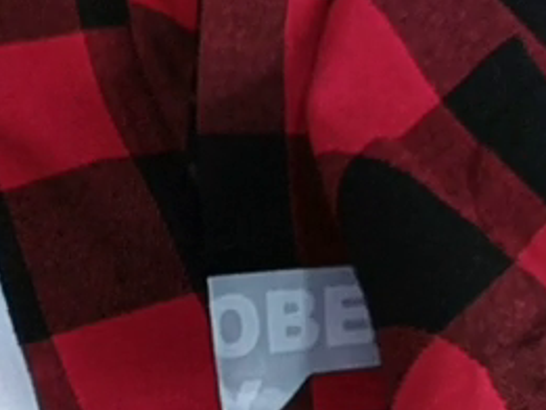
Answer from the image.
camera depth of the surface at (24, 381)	18 centimetres
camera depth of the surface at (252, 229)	17 centimetres
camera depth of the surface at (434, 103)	17 centimetres
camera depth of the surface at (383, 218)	16 centimetres
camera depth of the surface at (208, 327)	18 centimetres
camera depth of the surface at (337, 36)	16 centimetres
